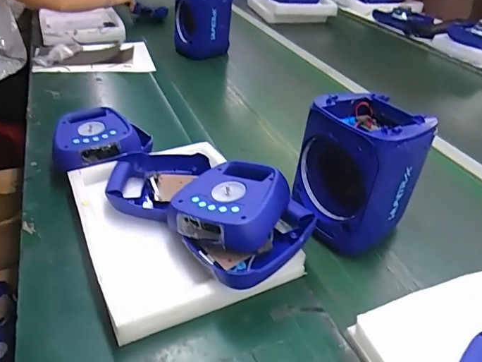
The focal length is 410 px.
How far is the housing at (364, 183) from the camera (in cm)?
67.5
